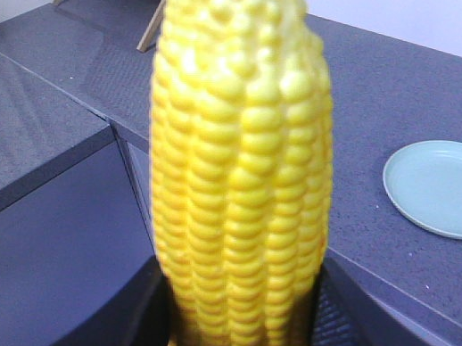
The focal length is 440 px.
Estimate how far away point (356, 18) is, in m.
1.068
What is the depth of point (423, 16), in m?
0.956
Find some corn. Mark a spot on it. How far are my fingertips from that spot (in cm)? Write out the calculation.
Where the fingertips would meet: pixel (243, 288), depth ≈ 12.0 cm
Corn: pixel (242, 107), depth ≈ 7.6 cm
Ahead = object depth - fingertip depth = 7.6 - 12.0 = -4.4 cm
Right of the fingertips ≈ 0.0 cm
Down from the fingertips ≈ -4.2 cm
Straight-line distance = √(ahead² + right² + down²) = √((-4.4)² + 0.0² + (-4.2)²) = 6.1 cm
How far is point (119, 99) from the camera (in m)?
0.916
